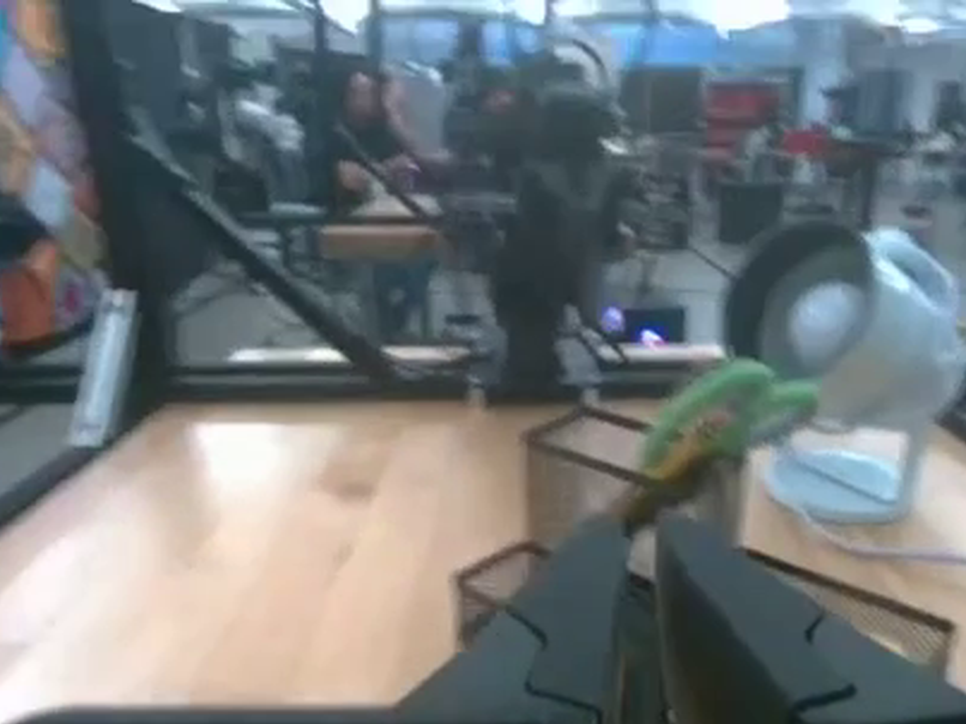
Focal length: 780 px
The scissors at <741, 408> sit 21.6cm from the gripper's fingertips.
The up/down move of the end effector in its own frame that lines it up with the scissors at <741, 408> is 4.8cm down.
